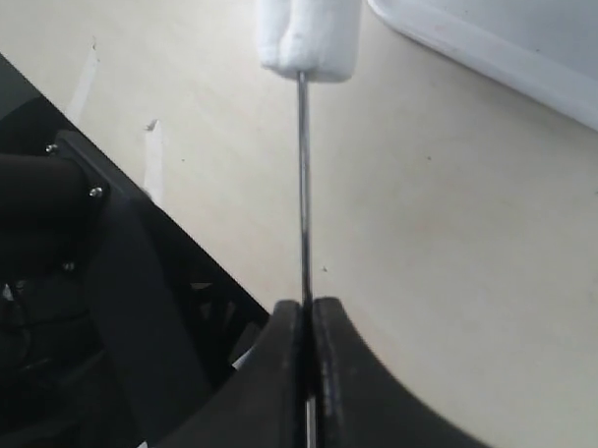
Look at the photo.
Between the spot at [516, 155] and the spot at [72, 33], the one that comes first in depth is the spot at [516, 155].
The camera is separated from the spot at [181, 351] by 41.8 cm.
From where the picture was taken, the spot at [127, 28] is about 40.2 cm away.
From where the picture was taken, the spot at [145, 163] is about 39.0 cm away.
From the viewpoint of this photo, the spot at [572, 208] is 21.9 cm away.
The spot at [139, 337] is at a depth of 42.3 cm.
Going straight from the spot at [127, 28] to the spot at [516, 155] covers 32.8 cm.
